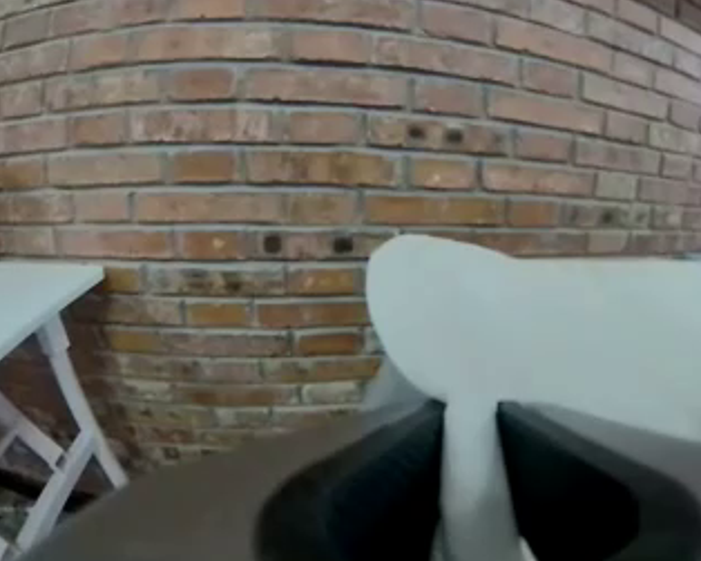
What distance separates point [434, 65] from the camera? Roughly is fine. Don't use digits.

Forty-two centimetres

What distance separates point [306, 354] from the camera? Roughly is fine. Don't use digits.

Sixty-one centimetres

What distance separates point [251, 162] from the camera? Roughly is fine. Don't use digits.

Forty-nine centimetres

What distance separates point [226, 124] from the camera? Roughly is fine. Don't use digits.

Forty-six centimetres

